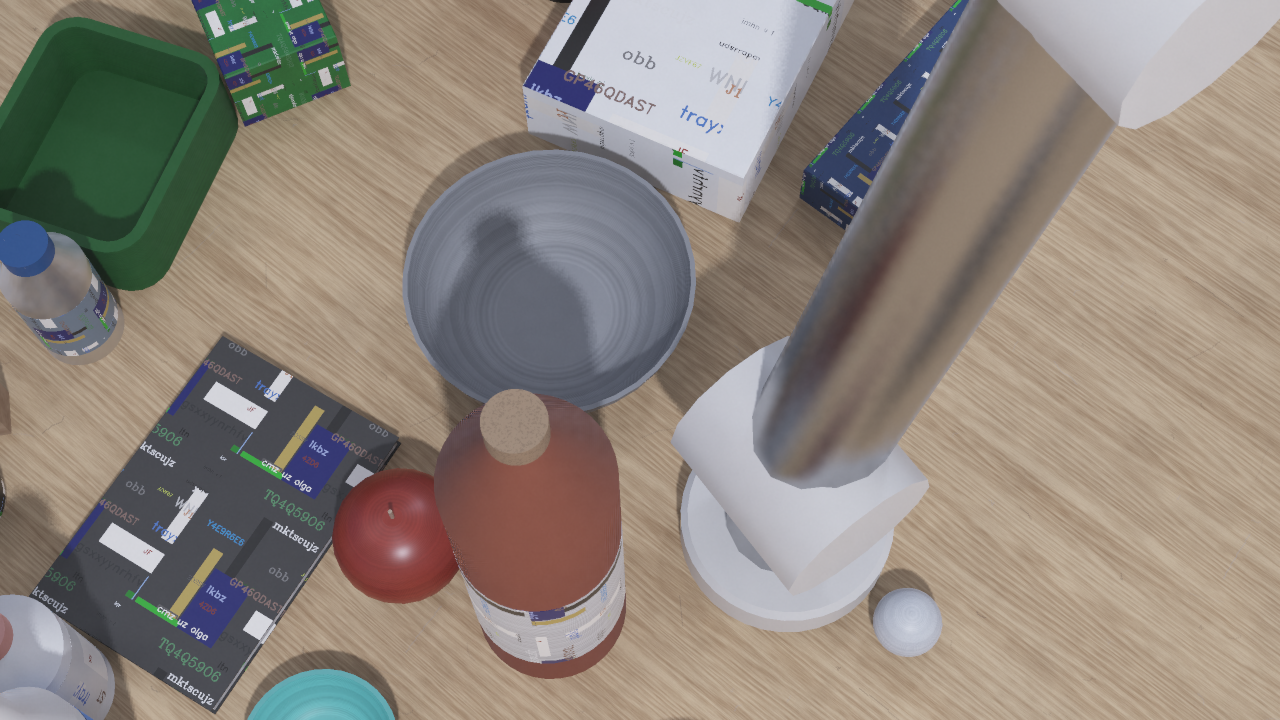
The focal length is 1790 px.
deeper of pixel (190, 123) and the bottle at pixel (536, 530): Pixel (190, 123).
the book at pixel (215, 523) depth value: 42 inches.
distance the bottle at pixel (536, 530) to the bin at pixel (113, 145): 21 inches.
depth reading for the bin at pixel (113, 145): 46 inches.
pixel (404, 505) distance to camera: 40 inches.
d(the book at pixel (215, 523), pixel (871, 558)): 15 inches.
lens-to-pixel (871, 558) distance: 41 inches.
